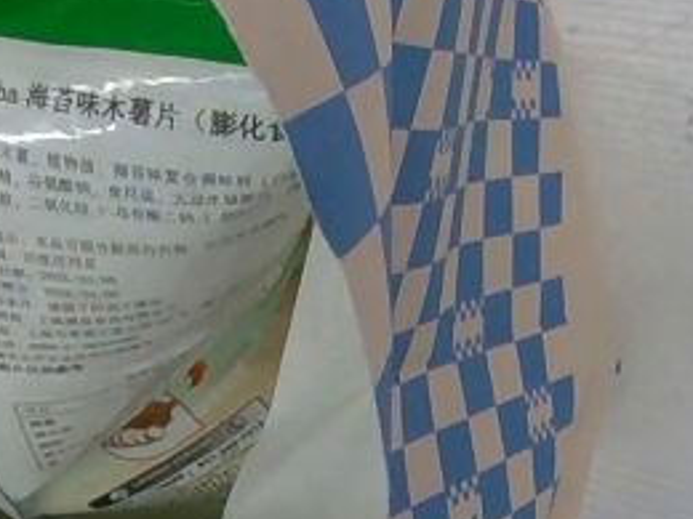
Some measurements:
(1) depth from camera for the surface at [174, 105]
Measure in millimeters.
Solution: Approx. 153 mm.
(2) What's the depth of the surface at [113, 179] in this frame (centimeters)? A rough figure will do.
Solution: Approx. 16 cm.
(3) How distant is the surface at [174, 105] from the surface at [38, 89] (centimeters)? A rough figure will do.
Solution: Approx. 2 cm.
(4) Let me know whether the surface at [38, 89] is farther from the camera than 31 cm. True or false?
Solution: False.
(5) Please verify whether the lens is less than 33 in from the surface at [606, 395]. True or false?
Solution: True.
